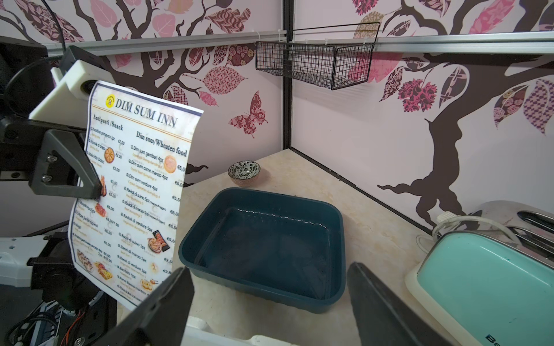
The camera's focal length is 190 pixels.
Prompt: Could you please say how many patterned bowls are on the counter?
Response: One

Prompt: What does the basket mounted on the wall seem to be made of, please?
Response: Black metal wire

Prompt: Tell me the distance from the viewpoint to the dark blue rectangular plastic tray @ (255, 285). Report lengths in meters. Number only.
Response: 0.359

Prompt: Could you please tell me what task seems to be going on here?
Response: Holding up a menu

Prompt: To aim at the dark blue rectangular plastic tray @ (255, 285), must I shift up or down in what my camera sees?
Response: down

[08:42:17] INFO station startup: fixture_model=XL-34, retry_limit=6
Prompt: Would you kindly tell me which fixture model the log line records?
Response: The log line records the fixture model as XL-34.

